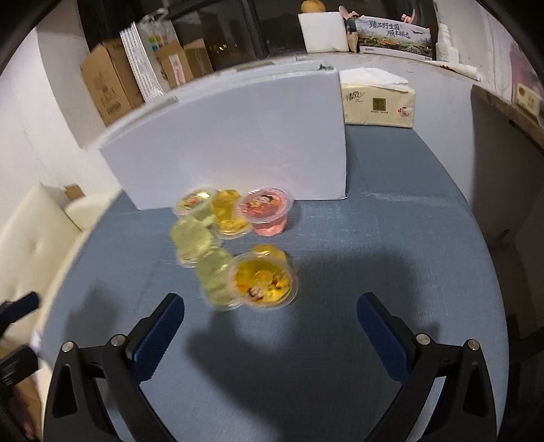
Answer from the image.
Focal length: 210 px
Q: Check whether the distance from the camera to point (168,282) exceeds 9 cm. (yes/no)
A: yes
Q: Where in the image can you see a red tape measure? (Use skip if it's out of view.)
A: skip
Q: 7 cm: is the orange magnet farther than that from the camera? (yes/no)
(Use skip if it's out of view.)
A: skip
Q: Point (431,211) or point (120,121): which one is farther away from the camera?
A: point (120,121)
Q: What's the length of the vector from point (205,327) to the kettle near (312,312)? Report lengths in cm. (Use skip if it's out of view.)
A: skip
